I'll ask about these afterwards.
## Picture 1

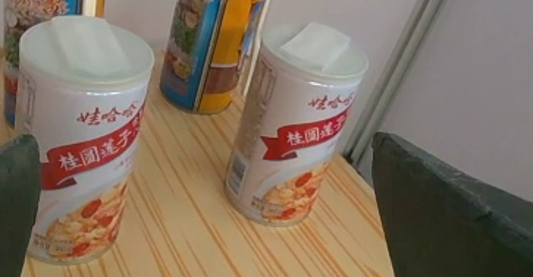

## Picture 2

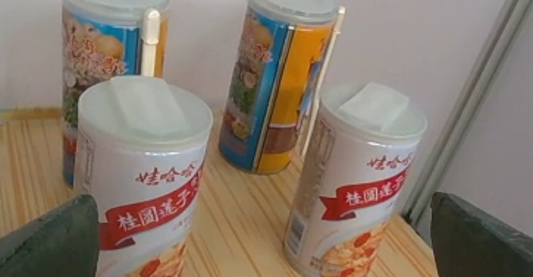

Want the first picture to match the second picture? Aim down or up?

Up

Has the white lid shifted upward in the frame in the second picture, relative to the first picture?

No

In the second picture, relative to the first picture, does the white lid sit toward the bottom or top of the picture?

Bottom

